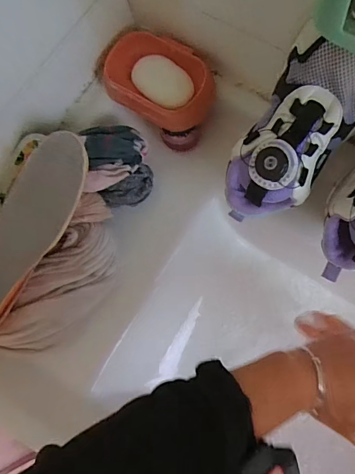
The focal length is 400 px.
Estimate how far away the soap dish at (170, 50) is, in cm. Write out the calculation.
Opposite edges: (108, 49), (210, 109)
Real size ≈ 13.9 cm
Size in the image = √((210 − 108)² + (109 − 49)²) = 118 px
Depth = focal length × real size ÷ size in the image = 400 × 13.9 ÷ 118 = 47.1 cm
